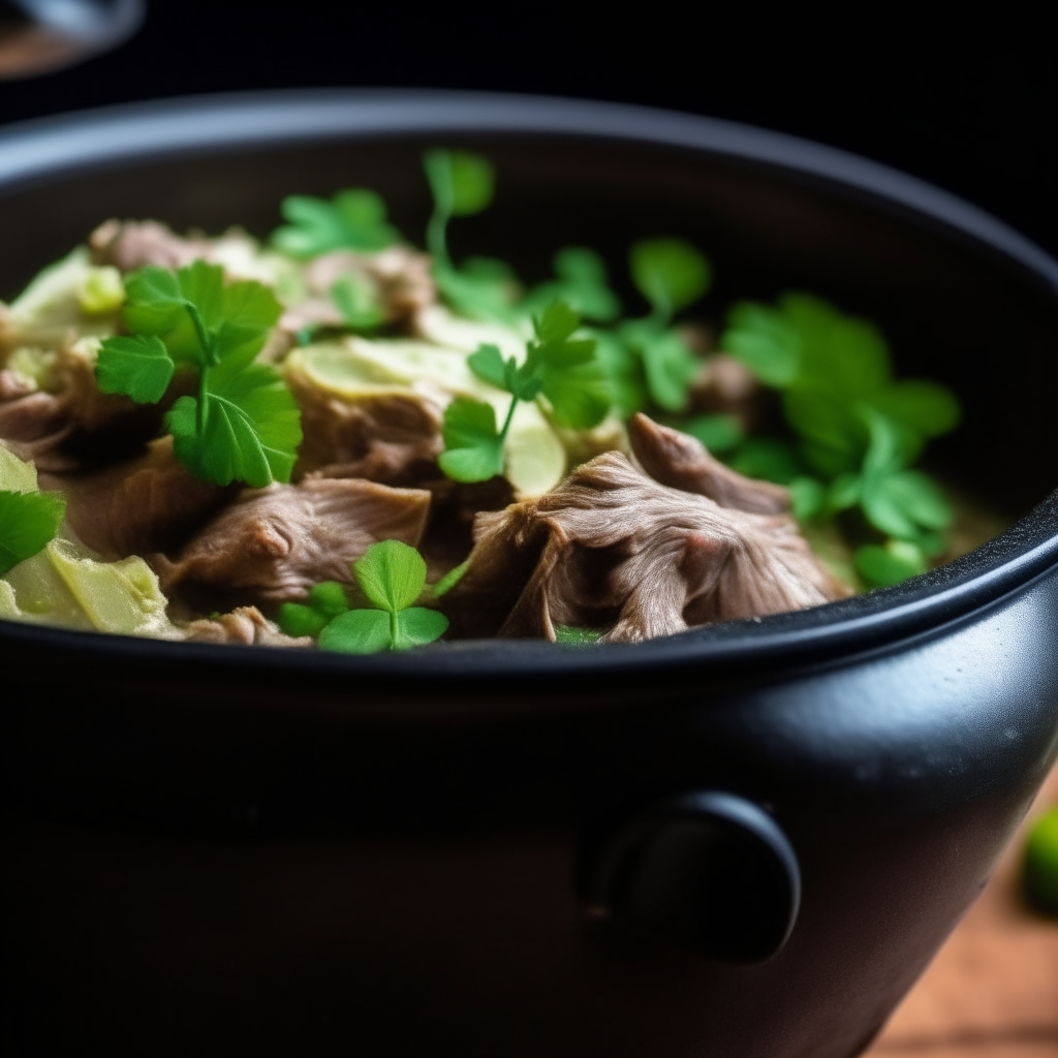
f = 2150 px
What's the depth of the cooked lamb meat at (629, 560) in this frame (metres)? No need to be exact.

0.35 metres or so.

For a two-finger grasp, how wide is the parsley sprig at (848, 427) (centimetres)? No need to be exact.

Looks like 4 centimetres.

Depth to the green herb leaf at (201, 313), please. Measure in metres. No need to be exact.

Its depth is about 0.37 metres.

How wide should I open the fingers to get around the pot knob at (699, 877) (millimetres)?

I'd put it at 31 millimetres.

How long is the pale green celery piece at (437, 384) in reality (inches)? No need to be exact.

Best guess, 2 inches.

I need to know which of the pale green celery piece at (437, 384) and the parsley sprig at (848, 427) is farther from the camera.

The parsley sprig sits farther back.

